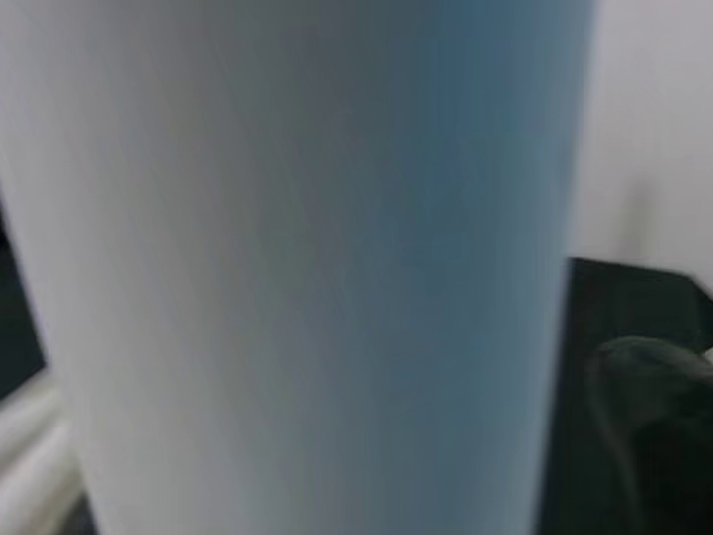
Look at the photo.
(1) I'd like the distance from the camera to pixel <681, 154>. Report lengths in inches.
Solution: around 31 inches
(2) How far away does pixel <655, 371> sit from the point where this was shot in inches?
Solution: around 3 inches
(3) Quick one: depth of pixel <291, 278> in inches?
Solution: around 2 inches
(4) For this image, determine the depth of pixel <108, 172>. Report lengths in inches.
Solution: around 2 inches
(5) How far are pixel <291, 278> and pixel <681, 154> from each other in inches?
Solution: around 34 inches
(6) Is pixel <540, 125> more than 1 inch from where the picture was taken? Yes or no?
Solution: yes
(7) Tell me if pixel <525, 184> is nearer to the camera than 1.1 inches. Yes or no?
Solution: no
(8) Is pixel <426, 335> less than 3 inches out from the lens? Yes or no?
Solution: yes
